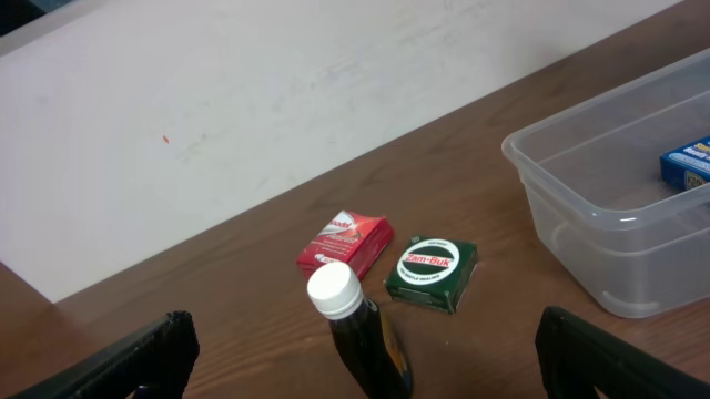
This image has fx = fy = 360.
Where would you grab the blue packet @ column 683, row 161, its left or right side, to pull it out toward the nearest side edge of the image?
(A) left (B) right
(B)

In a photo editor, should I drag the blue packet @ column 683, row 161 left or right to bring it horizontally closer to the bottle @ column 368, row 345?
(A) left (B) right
(A)

